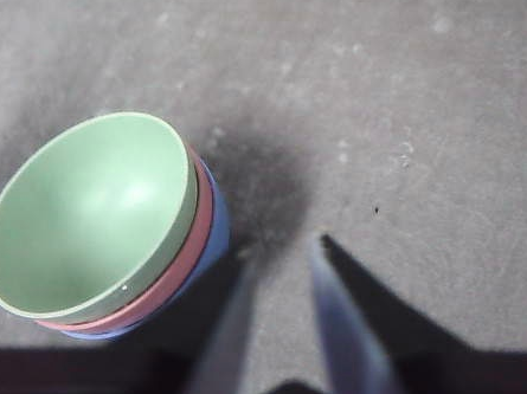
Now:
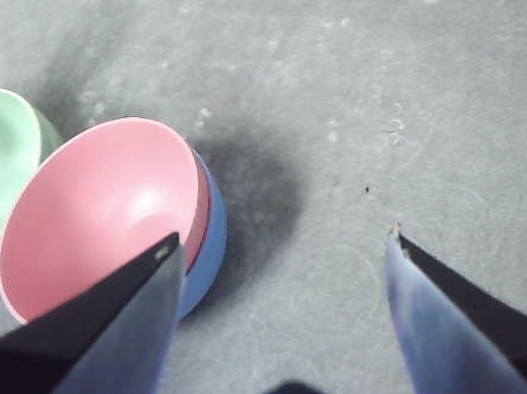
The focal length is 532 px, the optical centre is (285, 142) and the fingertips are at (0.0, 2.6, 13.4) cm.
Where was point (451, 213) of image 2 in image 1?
[459, 235]
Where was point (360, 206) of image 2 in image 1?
[369, 226]
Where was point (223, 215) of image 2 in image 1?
[226, 226]
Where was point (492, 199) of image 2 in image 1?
[499, 222]
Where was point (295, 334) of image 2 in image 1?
[303, 350]
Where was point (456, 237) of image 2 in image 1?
[464, 258]
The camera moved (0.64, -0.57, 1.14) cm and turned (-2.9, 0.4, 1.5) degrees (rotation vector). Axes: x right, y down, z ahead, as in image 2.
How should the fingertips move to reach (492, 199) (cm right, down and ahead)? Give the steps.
Same point in image 1: (499, 222)
Lens distortion: small
Without the rotation = (499, 222) rotated by (2.9, -0.4, -1.5) degrees = (495, 189)
Parallax in y = 189 - 199 = -10 px
Pixels from centre = 189 - 142 = 47 px
Depth = (focal length * move down - pixels from centre * move ahead) / parallax = (532 * (-0.57) - 47 * 1.14) / (-10) = (-303.24 - 53.58) / (-10) = -356.82 / (-10) = 35.7 cm
Right of the camera = (x - centre x) * depth / focal length = (492 - 285) * 35.7 / 532 = 13.9 cm
Down from the camera = (y - centre y) * depth / focal length = (199 - 142) * 35.7 / 532 = 3.8 cm
Offset = (right, down, depth) - fingertips = (13.9, 3.8, 35.7) - (0.0, 2.6, 13.4) = (13.9, 1.2, 22.3) cm
If I closed now, would that point be between the fingertips? no
